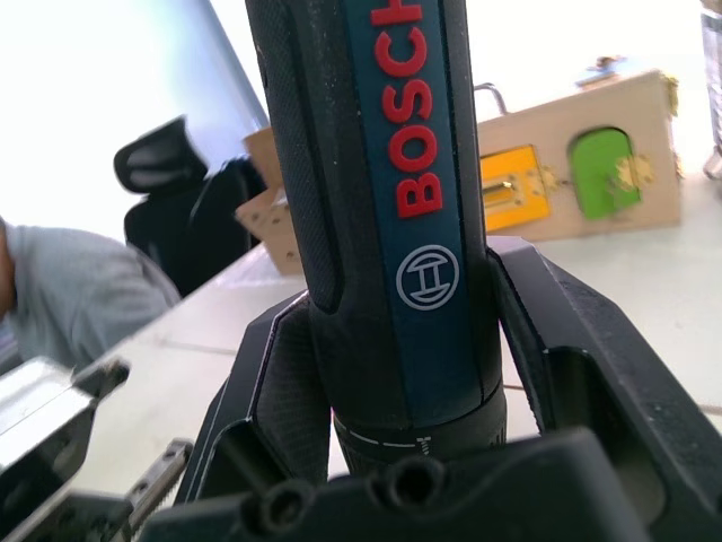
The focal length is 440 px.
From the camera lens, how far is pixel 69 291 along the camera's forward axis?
820 mm

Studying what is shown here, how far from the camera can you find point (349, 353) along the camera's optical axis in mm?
74

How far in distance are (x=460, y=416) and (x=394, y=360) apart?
0.74 inches

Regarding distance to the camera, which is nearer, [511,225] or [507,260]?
[507,260]

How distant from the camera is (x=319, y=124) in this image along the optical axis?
0.062 metres

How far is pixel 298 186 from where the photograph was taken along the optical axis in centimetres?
6.7

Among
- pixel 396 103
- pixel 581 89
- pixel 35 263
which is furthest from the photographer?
pixel 35 263

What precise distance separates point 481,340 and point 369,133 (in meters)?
0.040

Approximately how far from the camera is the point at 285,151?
6.6 centimetres

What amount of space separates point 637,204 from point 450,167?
0.340 m

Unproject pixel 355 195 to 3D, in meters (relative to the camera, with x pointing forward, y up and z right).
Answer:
(0.063, 0.011, -0.001)

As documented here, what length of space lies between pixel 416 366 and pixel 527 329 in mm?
20

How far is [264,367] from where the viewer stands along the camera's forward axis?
0.225ft

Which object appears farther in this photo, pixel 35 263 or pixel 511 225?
pixel 35 263

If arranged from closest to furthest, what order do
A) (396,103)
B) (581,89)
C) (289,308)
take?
(396,103)
(289,308)
(581,89)

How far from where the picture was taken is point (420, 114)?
2.44 inches

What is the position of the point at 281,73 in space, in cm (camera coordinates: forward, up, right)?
(6.2, 2.8, -1.2)

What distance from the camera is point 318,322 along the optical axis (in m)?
0.076

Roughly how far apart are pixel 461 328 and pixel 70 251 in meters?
0.961

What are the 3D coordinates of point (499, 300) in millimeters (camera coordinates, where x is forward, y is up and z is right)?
(73, -5, 22)

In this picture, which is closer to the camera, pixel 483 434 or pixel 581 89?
pixel 483 434

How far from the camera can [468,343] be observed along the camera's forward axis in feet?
0.246

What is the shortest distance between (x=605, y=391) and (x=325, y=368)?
4.4 cm
